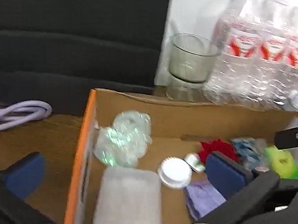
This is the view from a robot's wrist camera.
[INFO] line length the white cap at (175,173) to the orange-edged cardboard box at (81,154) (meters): 0.128
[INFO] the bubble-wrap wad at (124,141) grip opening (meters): 0.062
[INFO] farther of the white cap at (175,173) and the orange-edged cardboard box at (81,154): white cap
